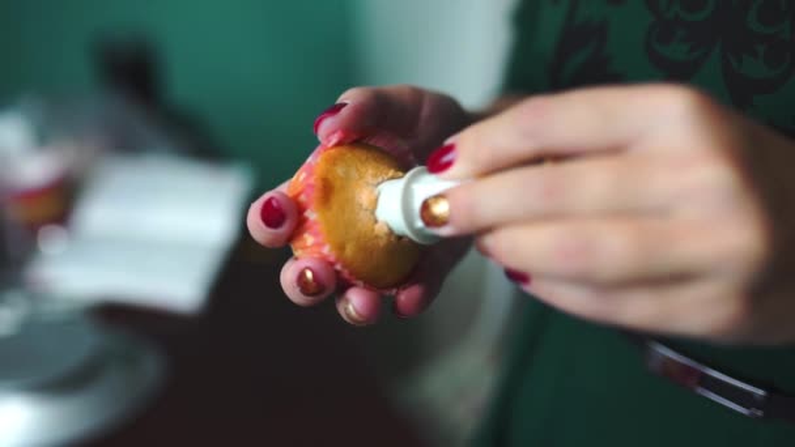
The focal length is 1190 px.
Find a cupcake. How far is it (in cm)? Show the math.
Position in the image: (351, 216)
Endpoints: (319, 148), (386, 292)
Size in the image = √((386 - 319)² + (292 - 148)²) = 159 px
Actual size ≈ 5.7 cm
Distance from the camera = focal length · actual size / size in the image = 1190 · 5.7 / 159 = 42.7 cm
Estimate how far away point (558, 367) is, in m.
0.58
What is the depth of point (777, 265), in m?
0.33
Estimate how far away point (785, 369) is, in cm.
45.8
